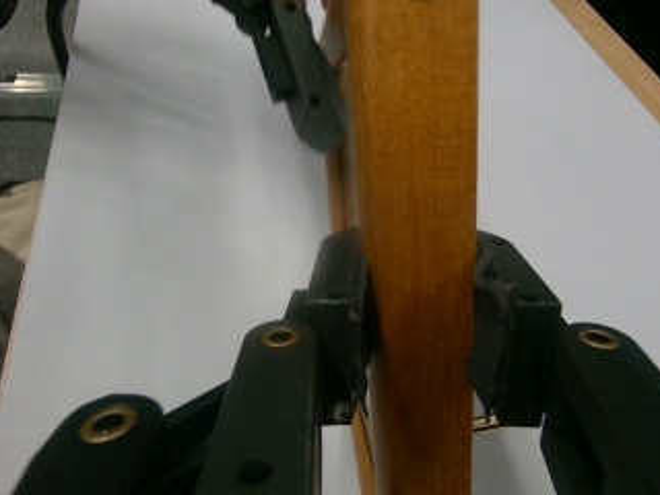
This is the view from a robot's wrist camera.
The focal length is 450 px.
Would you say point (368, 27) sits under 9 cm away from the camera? Yes
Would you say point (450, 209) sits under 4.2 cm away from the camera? No
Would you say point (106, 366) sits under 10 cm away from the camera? No
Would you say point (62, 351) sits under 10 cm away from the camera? No
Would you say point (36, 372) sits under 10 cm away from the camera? No
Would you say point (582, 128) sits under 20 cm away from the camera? No
